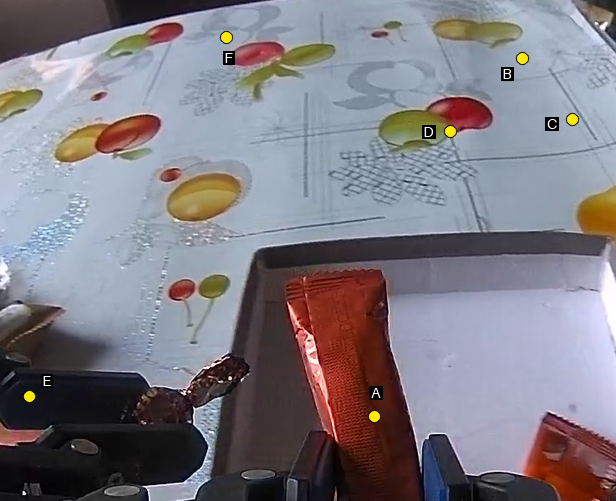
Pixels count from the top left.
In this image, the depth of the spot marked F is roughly 65 cm.
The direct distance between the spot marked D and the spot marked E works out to 37 cm.
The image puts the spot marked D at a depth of 46 cm.
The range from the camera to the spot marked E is 17 cm.
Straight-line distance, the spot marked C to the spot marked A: 38 cm.
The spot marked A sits 15 cm from the camera.
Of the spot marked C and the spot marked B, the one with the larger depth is the spot marked B.
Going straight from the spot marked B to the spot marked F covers 31 cm.
